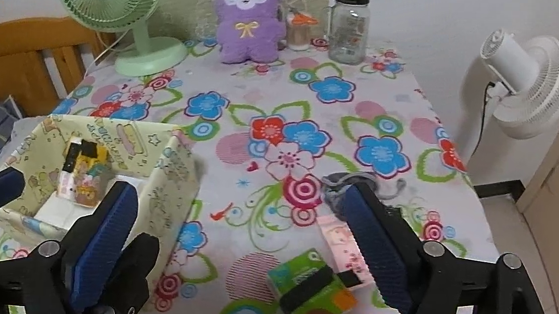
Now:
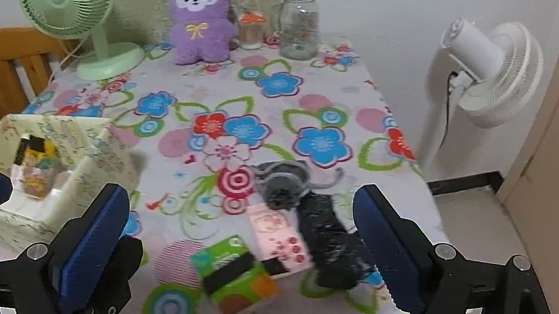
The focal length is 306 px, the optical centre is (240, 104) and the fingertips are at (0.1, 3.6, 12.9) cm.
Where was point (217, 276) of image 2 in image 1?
[297, 291]
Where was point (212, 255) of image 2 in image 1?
[291, 270]
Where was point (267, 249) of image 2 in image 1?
[342, 261]
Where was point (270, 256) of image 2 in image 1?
[345, 268]
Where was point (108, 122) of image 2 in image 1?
[174, 129]
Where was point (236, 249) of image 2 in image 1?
[315, 263]
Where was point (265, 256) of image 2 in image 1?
[340, 269]
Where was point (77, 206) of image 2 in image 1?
[149, 223]
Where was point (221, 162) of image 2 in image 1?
[285, 171]
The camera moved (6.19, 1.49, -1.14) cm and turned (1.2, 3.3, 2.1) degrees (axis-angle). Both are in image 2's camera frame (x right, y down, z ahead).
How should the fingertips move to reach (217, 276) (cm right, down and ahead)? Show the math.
In image 1: (297, 291)
Lens distortion: too large to triangulate
Depth by eye ≈ 23.1 cm
Right of the camera ≈ -2.0 cm
Down from the camera ≈ 14.7 cm
Offset = (right, down, depth) − fingertips = (-2.0, 14.7, 23.1) − (0.1, 3.6, 12.9) = (-2.1, 11.1, 10.2) cm
If I closed now, would that point be between the fingertips? no
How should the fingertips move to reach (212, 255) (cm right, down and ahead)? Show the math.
In image 1: (291, 270)
Lens distortion: too large to triangulate
Depth by eye ≈ 24.9 cm
Right of the camera ≈ -2.5 cm
Down from the camera ≈ 13.6 cm
Offset = (right, down, depth) − fingertips = (-2.5, 13.6, 24.9) − (0.1, 3.6, 12.9) = (-2.6, 10.0, 12.0) cm
If I closed now, would that point be between the fingertips? no
